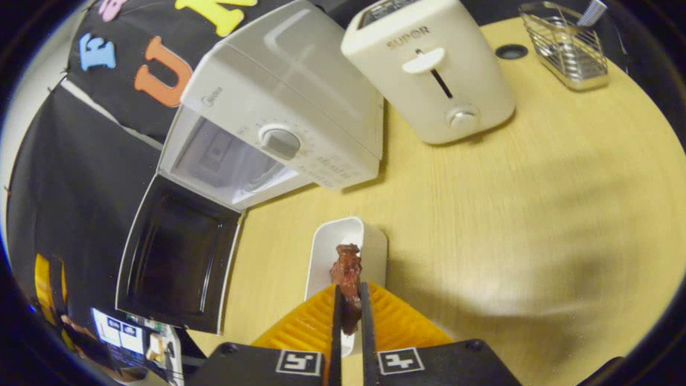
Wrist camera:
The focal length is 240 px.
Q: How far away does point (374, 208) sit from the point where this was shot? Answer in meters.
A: 0.281
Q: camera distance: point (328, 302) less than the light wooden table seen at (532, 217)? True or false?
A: True
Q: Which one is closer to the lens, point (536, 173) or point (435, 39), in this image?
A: point (435, 39)
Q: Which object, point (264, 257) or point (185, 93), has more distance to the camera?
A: point (264, 257)
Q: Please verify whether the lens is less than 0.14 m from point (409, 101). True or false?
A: False
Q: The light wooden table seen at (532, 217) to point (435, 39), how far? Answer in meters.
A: 0.178
